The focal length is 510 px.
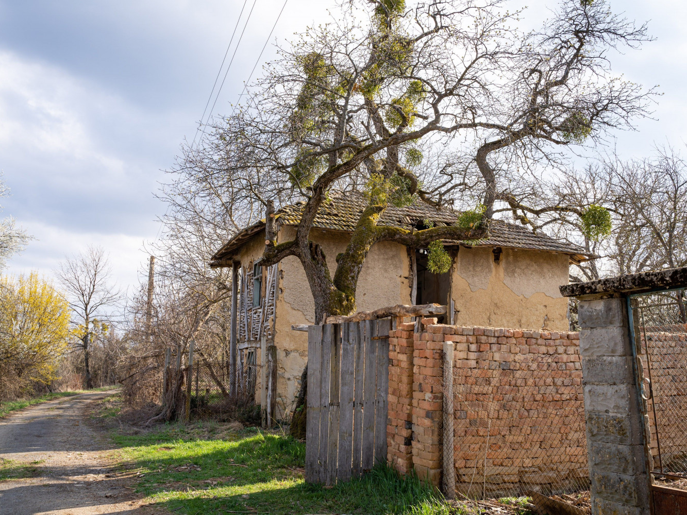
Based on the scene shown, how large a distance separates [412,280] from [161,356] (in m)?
7.87

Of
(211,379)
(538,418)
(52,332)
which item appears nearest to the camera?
(538,418)

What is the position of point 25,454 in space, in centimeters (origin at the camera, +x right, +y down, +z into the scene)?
(-591, 366, 946)

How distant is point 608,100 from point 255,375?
34.0ft

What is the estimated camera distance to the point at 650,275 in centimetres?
358

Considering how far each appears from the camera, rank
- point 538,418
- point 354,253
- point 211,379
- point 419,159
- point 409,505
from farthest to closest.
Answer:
point 211,379
point 419,159
point 354,253
point 538,418
point 409,505

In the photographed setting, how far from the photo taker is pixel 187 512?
18.8ft

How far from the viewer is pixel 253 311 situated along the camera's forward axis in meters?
14.5

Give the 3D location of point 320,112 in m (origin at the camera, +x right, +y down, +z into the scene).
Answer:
(-0.46, -2.95, 10.36)

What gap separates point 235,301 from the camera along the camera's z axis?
1622 cm

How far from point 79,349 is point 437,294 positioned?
104 ft

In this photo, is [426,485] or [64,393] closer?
[426,485]

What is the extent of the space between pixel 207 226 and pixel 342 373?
15615 mm

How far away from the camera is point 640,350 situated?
3.88 metres

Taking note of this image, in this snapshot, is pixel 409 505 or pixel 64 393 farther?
pixel 64 393

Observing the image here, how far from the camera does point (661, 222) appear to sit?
53.3 feet

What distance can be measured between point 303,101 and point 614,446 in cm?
821

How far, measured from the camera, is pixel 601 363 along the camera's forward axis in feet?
13.0

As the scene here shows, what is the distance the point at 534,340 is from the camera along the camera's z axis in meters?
6.36

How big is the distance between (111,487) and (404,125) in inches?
321

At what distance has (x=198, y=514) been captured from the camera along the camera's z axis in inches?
220

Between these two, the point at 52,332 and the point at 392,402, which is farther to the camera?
the point at 52,332

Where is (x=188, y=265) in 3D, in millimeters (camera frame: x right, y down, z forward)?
(-6269, 321, 20696)
